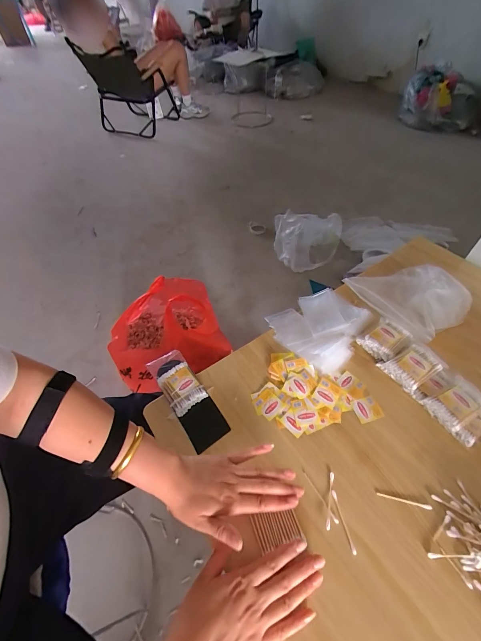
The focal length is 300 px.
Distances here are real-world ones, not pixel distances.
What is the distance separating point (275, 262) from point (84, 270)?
1.010 m

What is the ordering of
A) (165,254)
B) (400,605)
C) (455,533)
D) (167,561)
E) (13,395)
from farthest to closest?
(165,254)
(167,561)
(455,533)
(400,605)
(13,395)

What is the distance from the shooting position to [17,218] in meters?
1.678

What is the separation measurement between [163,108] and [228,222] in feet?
4.462

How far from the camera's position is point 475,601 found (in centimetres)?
34.7

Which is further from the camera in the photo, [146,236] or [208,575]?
[146,236]

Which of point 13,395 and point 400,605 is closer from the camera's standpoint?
point 13,395

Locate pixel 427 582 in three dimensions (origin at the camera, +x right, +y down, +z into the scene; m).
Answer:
(0.225, 0.314, 0.359)

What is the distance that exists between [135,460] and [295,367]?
295 millimetres

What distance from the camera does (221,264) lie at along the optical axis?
1.477 m

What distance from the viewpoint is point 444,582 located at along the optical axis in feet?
1.175

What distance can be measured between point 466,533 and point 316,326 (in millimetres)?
355

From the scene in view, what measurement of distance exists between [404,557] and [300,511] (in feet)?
0.436

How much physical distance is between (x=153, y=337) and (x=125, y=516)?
1.744 ft

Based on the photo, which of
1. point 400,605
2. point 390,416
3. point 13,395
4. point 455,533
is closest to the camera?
point 13,395

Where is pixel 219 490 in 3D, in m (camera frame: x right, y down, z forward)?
(-0.027, 0.218, 0.383)

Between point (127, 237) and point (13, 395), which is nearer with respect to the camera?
point (13, 395)

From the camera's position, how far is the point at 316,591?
1.173 ft

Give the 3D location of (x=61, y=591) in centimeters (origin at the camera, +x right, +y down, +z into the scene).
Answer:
(-25.5, 38.8, 42.8)

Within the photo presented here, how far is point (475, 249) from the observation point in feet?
2.253

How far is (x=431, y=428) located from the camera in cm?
47.2

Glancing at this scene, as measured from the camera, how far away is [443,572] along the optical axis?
1.195ft

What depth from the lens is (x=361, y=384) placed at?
0.521 metres
